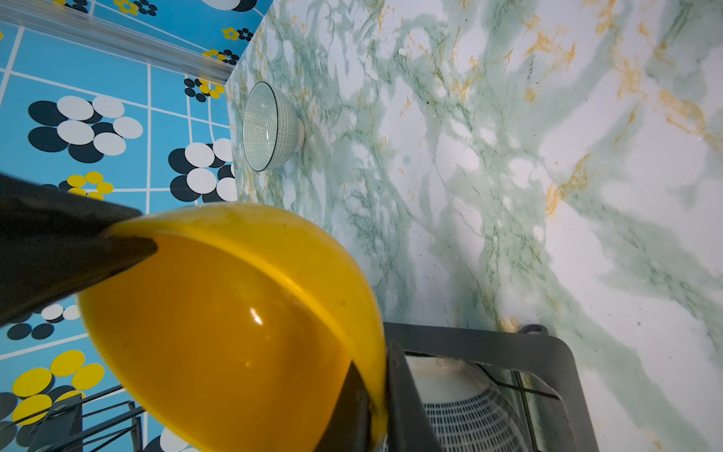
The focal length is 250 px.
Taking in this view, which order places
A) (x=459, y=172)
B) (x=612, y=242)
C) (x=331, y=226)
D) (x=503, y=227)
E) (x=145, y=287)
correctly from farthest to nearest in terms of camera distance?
(x=331, y=226) → (x=459, y=172) → (x=503, y=227) → (x=612, y=242) → (x=145, y=287)

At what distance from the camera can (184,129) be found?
557 millimetres

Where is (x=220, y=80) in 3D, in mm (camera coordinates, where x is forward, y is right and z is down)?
(621, -376, -305)

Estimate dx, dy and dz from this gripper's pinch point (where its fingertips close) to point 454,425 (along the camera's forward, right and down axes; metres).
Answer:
(0.037, 0.042, 0.053)

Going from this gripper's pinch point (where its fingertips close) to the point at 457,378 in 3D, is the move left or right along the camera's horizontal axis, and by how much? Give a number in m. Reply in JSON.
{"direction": "right", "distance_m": 0.050}

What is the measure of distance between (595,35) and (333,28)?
270 millimetres

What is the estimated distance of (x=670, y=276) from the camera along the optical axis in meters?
0.14

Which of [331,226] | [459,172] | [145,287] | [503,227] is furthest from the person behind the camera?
[331,226]

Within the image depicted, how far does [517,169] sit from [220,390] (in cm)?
21.7

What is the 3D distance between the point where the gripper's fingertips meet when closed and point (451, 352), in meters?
0.08

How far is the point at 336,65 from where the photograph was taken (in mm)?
314

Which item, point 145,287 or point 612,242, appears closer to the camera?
point 145,287

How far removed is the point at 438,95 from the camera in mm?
226

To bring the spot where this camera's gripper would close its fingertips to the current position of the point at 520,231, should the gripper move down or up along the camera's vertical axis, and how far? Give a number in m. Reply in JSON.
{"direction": "up", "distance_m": 0.038}

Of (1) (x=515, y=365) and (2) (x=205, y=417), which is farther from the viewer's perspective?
(1) (x=515, y=365)

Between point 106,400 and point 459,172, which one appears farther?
point 106,400

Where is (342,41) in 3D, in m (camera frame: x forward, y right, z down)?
(0.304, -0.037, -0.193)

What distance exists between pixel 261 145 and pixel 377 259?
25.3 cm

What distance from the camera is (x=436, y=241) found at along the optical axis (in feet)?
0.76

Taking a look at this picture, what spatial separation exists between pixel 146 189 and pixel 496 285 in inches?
24.64

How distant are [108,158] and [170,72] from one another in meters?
0.22

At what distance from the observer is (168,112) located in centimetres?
54.2

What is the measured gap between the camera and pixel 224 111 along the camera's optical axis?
0.62 m

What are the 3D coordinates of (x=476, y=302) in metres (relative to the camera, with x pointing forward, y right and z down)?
(0.210, 0.085, 0.069)

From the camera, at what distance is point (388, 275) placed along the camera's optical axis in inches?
10.69

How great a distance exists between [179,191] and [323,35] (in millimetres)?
437

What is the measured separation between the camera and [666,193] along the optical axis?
13.8 cm
